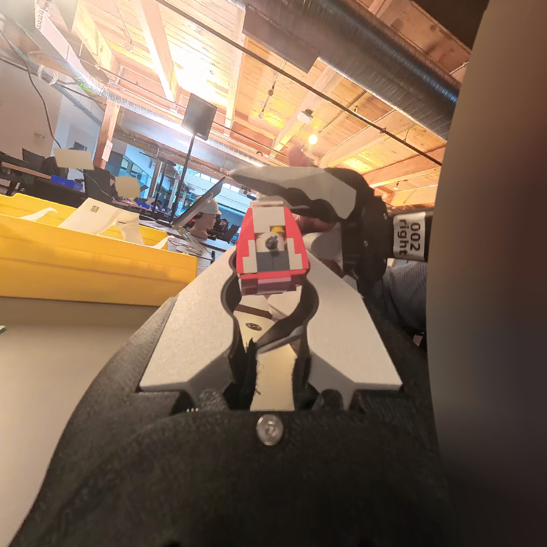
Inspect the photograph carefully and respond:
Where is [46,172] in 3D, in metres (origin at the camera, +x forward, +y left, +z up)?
(2.711, 2.684, 1.190)

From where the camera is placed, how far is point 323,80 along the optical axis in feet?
10.16

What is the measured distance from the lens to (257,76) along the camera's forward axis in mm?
3839

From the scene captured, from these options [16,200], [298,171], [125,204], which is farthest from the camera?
[125,204]

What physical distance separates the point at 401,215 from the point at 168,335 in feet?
0.68

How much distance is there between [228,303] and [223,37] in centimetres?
374.8

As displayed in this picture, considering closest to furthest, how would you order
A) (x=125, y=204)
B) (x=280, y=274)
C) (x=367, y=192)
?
(x=280, y=274), (x=367, y=192), (x=125, y=204)

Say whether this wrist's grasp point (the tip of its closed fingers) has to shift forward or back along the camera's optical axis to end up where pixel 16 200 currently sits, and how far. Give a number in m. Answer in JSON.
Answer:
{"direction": "forward", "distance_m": 0.234}

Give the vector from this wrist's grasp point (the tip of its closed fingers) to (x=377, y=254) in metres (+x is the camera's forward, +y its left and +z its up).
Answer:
(0.051, -0.092, 0.002)

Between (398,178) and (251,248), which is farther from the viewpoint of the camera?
(398,178)

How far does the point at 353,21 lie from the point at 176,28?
10.058ft

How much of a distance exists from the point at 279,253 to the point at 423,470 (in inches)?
3.33

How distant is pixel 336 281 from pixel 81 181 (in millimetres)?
3821

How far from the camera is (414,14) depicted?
85.60 inches

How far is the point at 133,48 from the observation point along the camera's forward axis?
4.08 m

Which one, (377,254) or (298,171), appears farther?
(377,254)

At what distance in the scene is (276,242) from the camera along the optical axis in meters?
0.11

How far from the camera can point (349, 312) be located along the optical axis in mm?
87

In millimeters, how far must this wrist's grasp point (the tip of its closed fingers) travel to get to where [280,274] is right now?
48

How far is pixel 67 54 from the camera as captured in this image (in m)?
3.70

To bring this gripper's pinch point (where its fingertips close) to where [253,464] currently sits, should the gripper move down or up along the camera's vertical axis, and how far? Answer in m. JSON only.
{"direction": "down", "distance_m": 0.053}

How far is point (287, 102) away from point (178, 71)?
2.13 m

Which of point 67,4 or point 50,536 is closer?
point 50,536

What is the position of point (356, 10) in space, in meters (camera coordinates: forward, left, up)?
(1.804, -0.653, 2.068)

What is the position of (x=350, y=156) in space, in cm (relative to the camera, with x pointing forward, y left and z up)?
(468.8, -157.4, 238.3)

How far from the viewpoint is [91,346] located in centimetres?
24.5

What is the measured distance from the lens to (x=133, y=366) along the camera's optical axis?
67 mm
